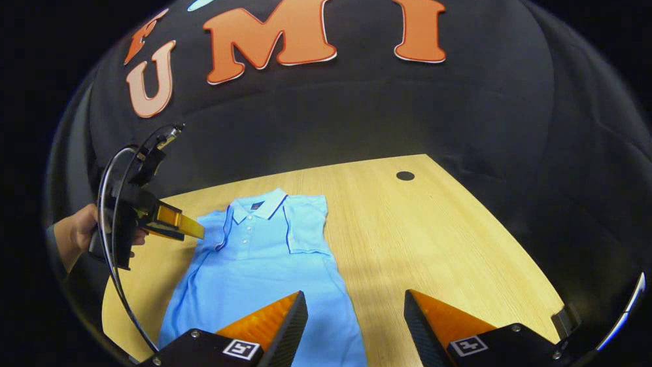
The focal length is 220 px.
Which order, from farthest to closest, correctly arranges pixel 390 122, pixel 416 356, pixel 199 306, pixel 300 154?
1. pixel 300 154
2. pixel 390 122
3. pixel 199 306
4. pixel 416 356

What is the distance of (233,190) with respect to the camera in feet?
2.07

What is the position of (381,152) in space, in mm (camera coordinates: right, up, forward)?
(175, 117, 648)

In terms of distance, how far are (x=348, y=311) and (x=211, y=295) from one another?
0.791 feet

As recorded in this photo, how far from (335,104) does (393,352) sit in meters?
0.60

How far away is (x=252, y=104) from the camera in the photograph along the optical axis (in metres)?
0.51

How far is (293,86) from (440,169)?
50.1 centimetres

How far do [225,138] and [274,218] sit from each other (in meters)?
0.33

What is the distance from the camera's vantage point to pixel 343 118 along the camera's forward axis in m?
0.56

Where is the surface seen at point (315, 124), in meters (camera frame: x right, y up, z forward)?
(-0.032, 0.189, 0.572)

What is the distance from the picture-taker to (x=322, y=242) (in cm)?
36.5

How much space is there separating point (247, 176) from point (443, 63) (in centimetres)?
71.9

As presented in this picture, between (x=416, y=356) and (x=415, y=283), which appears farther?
(x=415, y=283)

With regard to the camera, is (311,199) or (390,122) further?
(390,122)

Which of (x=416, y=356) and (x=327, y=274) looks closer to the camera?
(x=416, y=356)

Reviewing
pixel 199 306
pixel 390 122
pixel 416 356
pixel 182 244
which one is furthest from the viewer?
pixel 390 122

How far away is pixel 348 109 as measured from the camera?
541 mm

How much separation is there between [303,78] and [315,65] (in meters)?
0.05

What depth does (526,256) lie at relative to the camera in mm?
231

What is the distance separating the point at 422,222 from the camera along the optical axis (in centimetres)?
38.5

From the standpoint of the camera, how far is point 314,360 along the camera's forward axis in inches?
6.76

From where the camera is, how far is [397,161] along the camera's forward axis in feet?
2.15

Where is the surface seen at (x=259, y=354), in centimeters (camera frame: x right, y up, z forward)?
(-3.2, -7.9, 5.6)
